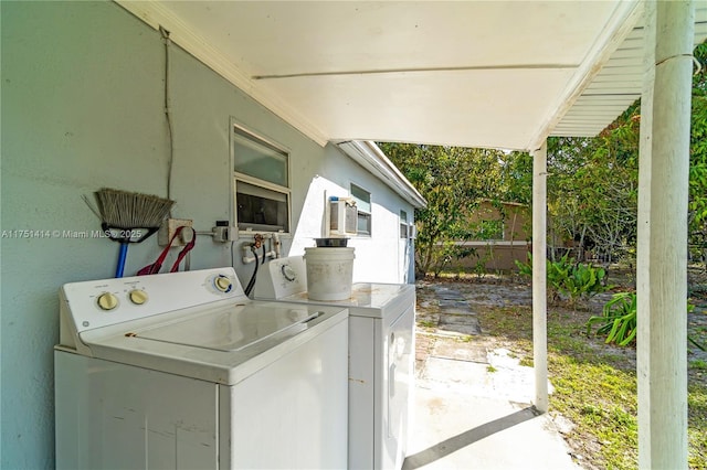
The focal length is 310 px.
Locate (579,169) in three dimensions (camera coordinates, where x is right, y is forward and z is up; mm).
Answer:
(5128, 7133, 1492)

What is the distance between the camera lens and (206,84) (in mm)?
1793

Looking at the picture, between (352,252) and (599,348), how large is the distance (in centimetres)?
447

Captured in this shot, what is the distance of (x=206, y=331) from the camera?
1125 millimetres

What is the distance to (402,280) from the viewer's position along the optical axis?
8383 millimetres

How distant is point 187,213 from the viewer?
168cm

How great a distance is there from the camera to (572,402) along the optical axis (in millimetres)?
2928

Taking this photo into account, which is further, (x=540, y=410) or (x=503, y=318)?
(x=503, y=318)

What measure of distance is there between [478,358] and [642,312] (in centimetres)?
321

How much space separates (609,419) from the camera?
264 centimetres

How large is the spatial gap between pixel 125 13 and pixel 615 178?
8.05 meters

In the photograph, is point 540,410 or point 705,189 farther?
point 705,189

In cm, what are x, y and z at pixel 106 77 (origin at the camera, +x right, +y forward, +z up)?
(-101, 128, 64)

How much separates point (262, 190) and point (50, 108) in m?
1.36

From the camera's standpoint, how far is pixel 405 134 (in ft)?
10.2

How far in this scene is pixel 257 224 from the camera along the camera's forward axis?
92.0 inches

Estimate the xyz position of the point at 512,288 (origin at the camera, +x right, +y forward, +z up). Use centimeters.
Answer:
(460, 911, -155)

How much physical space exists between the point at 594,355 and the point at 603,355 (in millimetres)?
117

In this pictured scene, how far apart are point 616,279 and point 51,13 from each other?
12.7 metres

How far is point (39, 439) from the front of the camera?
1.08 meters

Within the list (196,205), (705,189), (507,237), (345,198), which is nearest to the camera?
(196,205)

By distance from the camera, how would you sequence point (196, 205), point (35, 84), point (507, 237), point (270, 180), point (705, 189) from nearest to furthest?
point (35, 84), point (196, 205), point (270, 180), point (705, 189), point (507, 237)

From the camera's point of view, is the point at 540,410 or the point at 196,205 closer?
the point at 196,205
